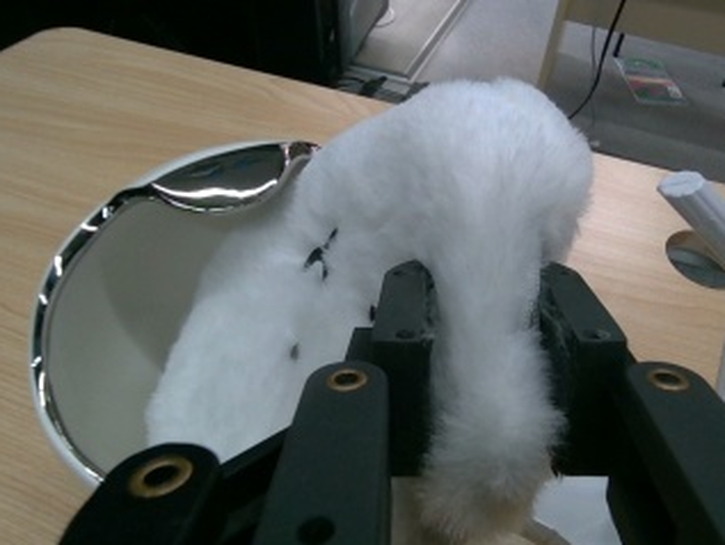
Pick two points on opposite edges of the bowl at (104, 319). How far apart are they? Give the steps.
Real span ≈ 8.9 cm
Edges: (48, 434), (219, 146)
Span in the image = √((219 - 48)² + (434 - 146)²) = 335 px
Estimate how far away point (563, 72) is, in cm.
166.9
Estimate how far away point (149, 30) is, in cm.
121.1
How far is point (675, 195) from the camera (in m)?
0.092
